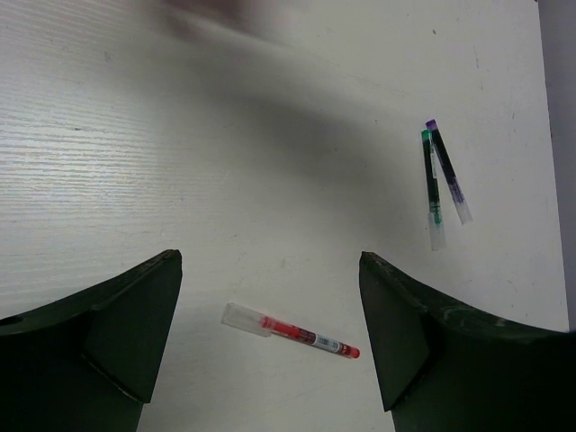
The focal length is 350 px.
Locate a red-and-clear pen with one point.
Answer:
(290, 330)

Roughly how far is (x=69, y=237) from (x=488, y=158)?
53.5 centimetres

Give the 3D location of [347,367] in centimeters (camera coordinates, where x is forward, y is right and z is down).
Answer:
(32.2, 6.1, 13.6)

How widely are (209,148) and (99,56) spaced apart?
9.0 cm

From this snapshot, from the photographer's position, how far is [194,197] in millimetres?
251

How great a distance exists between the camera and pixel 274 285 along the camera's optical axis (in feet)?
0.930

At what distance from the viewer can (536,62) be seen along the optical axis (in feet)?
2.158

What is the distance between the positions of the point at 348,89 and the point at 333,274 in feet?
0.598

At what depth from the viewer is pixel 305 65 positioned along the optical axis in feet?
1.049

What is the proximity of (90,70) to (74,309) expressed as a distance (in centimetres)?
18.9

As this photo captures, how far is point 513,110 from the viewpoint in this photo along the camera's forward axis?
0.577 meters

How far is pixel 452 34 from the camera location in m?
0.479

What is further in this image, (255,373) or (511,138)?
(511,138)

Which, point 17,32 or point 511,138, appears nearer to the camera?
point 17,32

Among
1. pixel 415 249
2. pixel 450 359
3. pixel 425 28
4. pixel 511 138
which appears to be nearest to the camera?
pixel 450 359

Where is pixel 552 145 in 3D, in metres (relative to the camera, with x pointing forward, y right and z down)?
(0.673, 0.522, -0.143)

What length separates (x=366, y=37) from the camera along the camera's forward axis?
374mm

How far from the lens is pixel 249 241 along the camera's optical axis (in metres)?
0.274
